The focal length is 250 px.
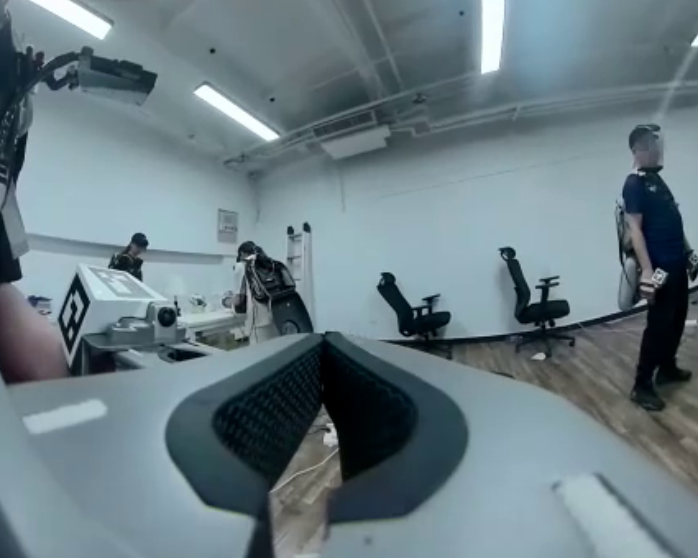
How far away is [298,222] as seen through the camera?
401.0 cm

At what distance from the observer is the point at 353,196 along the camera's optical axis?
3629 mm

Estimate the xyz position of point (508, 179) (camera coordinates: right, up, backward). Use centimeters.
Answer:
(213.4, 118.8, -282.1)

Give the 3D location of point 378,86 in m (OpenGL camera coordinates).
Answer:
(0.425, 2.339, -2.461)

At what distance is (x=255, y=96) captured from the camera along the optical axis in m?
2.44

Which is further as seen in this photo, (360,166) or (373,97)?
(360,166)

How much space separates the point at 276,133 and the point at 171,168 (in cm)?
158.0

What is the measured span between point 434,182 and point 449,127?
0.78 m

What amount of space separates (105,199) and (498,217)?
4711 millimetres

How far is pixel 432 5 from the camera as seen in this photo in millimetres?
1510

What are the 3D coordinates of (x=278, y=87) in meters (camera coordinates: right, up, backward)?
(-0.862, 2.348, -2.399)

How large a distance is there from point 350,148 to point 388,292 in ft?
6.78

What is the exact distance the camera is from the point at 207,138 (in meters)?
2.75

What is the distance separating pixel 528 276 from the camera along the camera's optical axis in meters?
2.85

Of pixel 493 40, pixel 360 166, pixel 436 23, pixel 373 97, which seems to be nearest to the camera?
pixel 493 40

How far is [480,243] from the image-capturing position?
3.04 metres

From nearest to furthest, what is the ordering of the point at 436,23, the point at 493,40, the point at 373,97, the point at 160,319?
the point at 160,319 → the point at 493,40 → the point at 436,23 → the point at 373,97

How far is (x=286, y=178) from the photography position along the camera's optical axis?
405.2cm

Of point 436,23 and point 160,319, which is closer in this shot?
point 160,319

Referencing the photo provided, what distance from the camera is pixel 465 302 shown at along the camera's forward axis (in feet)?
10.38

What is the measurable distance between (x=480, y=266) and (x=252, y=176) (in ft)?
13.44

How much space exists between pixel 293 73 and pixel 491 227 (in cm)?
315.7

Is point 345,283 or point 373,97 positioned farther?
point 345,283
